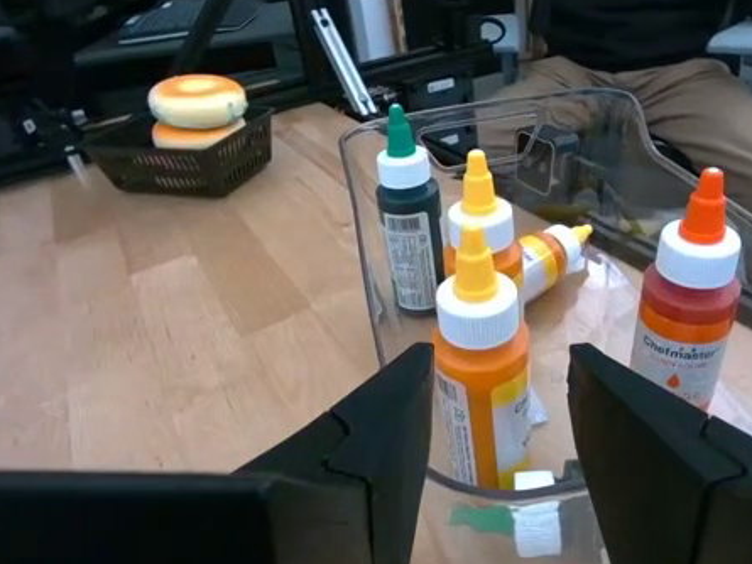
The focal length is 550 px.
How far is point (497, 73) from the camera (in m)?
0.91
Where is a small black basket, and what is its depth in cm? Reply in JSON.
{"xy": [203, 173], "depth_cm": 49.7}
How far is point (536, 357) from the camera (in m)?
0.30
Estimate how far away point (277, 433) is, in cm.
27.1
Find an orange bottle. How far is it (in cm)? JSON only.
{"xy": [482, 210], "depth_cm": 22.1}
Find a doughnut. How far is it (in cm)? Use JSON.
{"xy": [196, 100], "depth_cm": 49.2}
